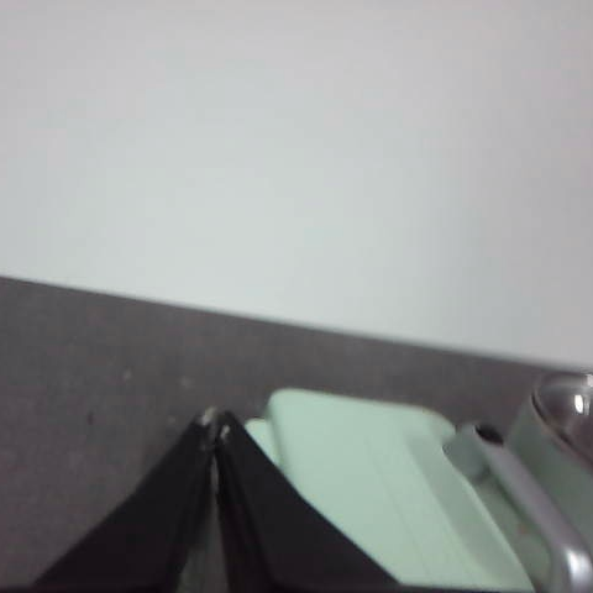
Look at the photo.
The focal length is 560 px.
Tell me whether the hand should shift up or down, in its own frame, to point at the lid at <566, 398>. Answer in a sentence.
In the gripper frame, the vertical direction toward the lid at <566, 398> is down.
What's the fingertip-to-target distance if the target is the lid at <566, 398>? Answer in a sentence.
Measured at the fingertips, my distance to the lid at <566, 398> is 449 millimeters.
